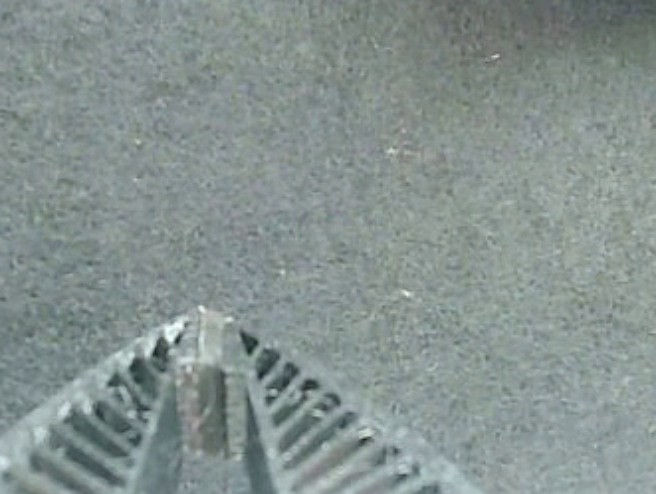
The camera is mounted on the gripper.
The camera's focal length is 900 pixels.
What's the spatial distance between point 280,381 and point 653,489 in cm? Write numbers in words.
nine centimetres
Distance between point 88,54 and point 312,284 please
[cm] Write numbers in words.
six centimetres
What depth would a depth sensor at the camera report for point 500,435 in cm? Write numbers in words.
seventeen centimetres
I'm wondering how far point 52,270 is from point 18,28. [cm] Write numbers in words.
four centimetres
